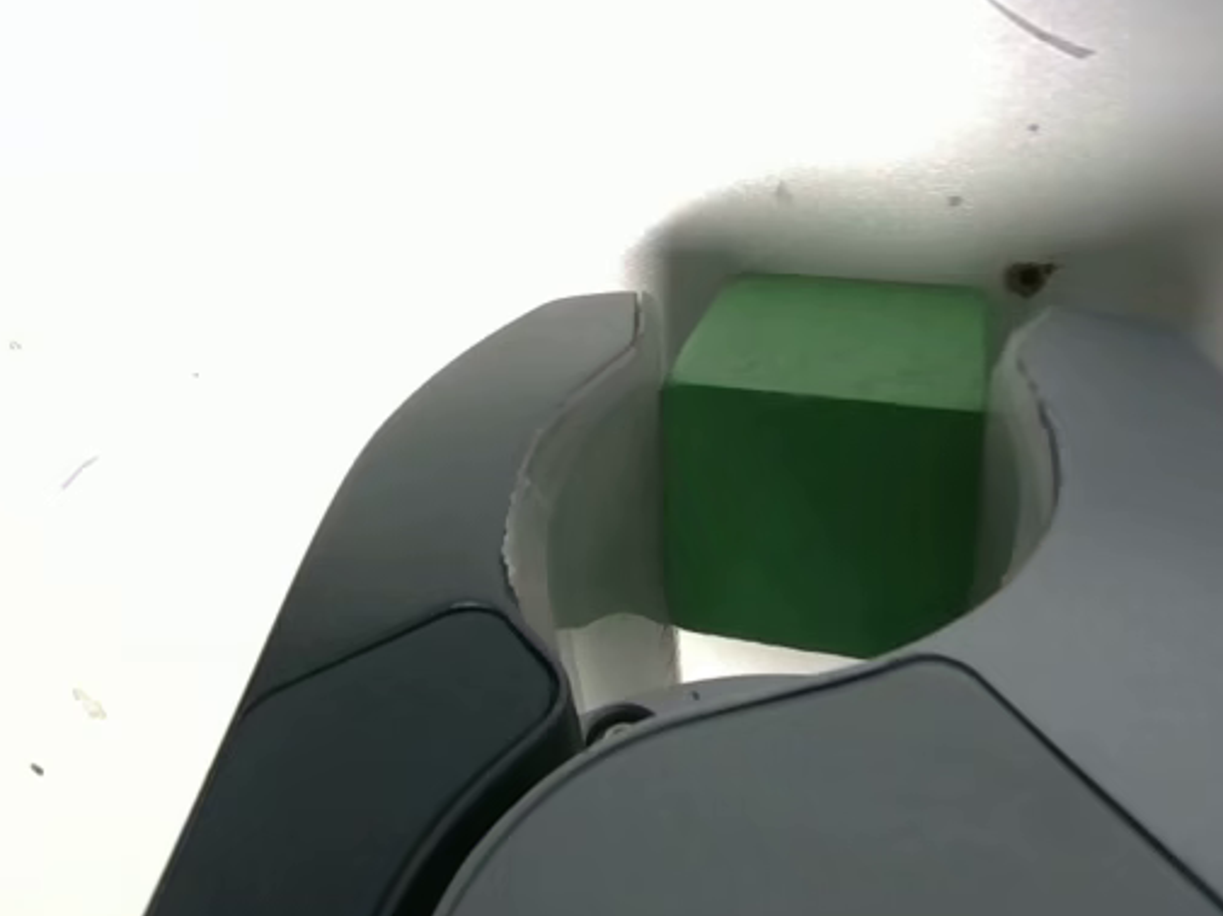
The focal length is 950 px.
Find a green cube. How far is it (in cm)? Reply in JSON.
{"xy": [822, 401], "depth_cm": 11.1}
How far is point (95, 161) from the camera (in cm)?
17.7
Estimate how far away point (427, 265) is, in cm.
16.7
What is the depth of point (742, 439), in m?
0.115
